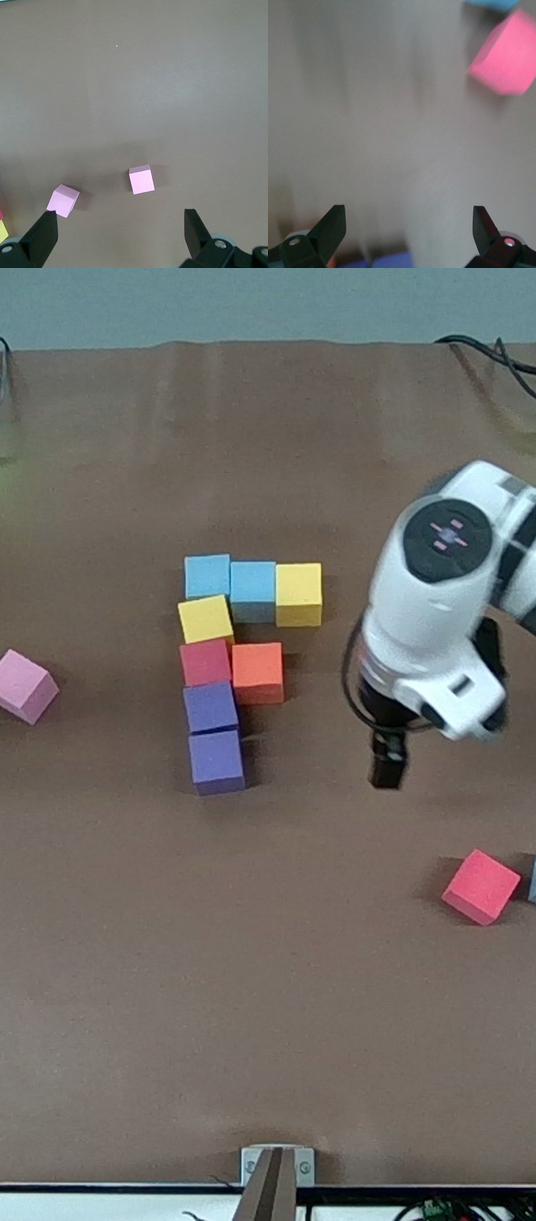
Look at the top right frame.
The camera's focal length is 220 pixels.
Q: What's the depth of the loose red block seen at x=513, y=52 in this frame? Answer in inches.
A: Close to 9.1 inches.
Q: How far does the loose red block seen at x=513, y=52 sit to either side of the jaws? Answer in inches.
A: My estimate is 4.3 inches to the right.
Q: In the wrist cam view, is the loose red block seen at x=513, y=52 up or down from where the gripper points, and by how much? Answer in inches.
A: Roughly 5.8 inches up.
